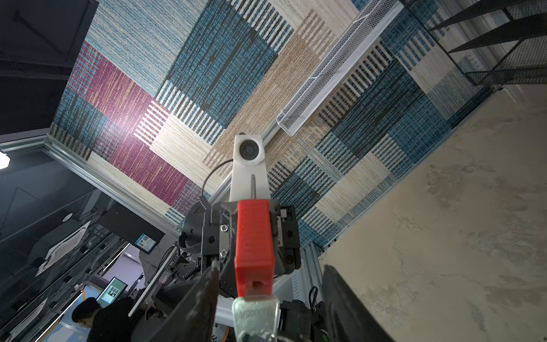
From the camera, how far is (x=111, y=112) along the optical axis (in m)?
0.594

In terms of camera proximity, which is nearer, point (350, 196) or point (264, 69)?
point (264, 69)

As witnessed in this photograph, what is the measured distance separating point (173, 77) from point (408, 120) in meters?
0.717

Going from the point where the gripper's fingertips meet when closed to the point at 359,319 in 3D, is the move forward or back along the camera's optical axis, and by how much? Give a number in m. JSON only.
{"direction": "back", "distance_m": 0.031}

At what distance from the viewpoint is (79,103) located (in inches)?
23.13

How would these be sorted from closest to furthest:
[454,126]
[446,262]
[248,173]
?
1. [248,173]
2. [446,262]
3. [454,126]

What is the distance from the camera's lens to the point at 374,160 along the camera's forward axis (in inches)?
25.01

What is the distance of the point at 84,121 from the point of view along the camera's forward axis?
23.82 inches

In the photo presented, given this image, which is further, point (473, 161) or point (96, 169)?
point (96, 169)

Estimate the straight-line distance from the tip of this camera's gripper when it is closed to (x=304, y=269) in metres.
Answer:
0.667

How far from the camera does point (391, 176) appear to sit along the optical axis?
65.0cm

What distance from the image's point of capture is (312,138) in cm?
61.7

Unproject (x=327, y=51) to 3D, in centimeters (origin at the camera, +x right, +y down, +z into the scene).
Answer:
(15.7, -30.5, 53.5)

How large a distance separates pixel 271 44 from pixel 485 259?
62.8cm

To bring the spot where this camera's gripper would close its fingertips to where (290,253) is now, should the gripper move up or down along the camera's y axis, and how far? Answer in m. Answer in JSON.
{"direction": "down", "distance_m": 0.031}

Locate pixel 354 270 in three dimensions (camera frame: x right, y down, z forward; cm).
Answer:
(23.0, 25.9, 52.6)

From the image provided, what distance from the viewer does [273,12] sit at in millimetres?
508

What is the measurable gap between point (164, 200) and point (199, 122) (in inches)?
11.86

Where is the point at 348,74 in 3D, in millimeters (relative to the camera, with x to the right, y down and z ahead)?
(228, -257, 561)

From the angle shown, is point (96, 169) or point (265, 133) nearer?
point (265, 133)

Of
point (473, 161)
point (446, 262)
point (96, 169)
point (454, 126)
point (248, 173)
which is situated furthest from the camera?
point (96, 169)

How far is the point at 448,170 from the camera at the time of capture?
48.1cm

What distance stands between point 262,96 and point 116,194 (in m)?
0.580

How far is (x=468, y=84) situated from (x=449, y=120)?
9.9 cm

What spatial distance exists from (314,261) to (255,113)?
1.671 feet

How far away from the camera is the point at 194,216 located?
0.900 feet

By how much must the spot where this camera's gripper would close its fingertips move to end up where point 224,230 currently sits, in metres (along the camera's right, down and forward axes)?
(-0.047, 0.010, 0.106)
